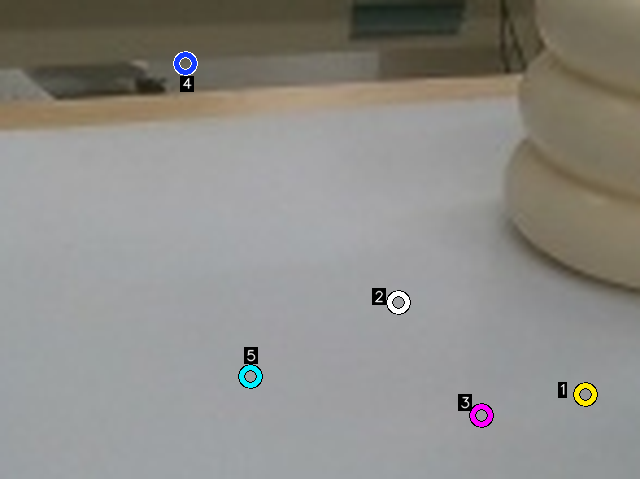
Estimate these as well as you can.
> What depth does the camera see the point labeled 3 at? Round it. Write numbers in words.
Twenty-five centimetres
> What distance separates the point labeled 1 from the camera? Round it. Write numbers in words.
Twenty-six centimetres
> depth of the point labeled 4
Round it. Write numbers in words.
One hundred fifty-two centimetres
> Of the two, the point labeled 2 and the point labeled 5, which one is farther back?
The point labeled 2
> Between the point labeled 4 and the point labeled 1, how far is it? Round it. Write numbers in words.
One hundred thirty-three centimetres
